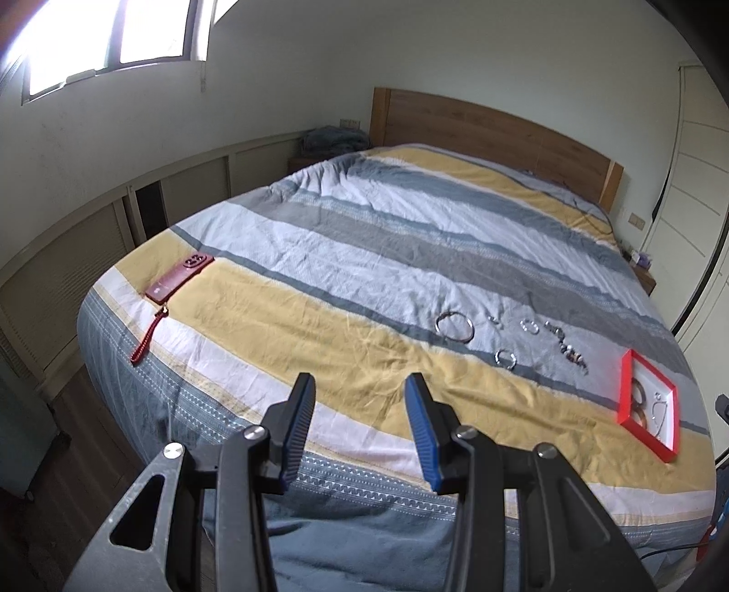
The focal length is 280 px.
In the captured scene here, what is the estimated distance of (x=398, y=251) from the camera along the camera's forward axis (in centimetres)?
64.3

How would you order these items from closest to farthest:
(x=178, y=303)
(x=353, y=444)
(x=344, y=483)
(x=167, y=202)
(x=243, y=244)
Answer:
(x=344, y=483) → (x=353, y=444) → (x=178, y=303) → (x=243, y=244) → (x=167, y=202)

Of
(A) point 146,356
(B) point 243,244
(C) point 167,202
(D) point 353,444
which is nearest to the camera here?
(D) point 353,444

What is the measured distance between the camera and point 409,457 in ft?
0.94

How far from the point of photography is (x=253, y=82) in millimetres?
1122

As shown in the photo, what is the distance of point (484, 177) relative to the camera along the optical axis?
1314mm

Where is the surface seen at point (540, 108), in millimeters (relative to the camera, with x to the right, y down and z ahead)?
(1199, -1326, 1221)

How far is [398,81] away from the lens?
58.80 inches

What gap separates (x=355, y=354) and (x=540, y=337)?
36.8cm

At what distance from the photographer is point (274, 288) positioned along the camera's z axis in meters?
0.48

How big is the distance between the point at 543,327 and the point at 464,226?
1.441 ft

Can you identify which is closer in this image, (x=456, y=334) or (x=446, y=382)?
(x=446, y=382)

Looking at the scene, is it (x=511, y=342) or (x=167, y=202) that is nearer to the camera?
(x=511, y=342)

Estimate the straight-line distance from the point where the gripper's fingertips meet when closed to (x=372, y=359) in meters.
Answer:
0.27

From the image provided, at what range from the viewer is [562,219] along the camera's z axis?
3.870 feet

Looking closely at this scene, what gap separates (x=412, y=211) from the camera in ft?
2.80

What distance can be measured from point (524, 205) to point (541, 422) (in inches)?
48.98

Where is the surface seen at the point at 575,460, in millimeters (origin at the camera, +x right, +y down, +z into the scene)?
(313, 225, 271)

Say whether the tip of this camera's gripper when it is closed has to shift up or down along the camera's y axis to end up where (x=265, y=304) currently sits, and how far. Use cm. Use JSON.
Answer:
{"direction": "up", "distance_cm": 3.8}

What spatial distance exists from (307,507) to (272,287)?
36.2cm

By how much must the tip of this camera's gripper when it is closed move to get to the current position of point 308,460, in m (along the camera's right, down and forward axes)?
(-0.055, 0.129, 0.132)

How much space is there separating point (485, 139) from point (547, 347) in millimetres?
1659

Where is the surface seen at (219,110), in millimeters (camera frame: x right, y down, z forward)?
(-734, -1021, 1049)

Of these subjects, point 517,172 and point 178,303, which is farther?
point 517,172

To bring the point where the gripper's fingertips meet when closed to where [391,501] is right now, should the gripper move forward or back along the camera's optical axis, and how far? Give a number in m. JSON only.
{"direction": "forward", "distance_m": 0.100}

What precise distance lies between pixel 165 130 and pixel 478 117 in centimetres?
182.5

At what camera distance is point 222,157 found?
1.26m
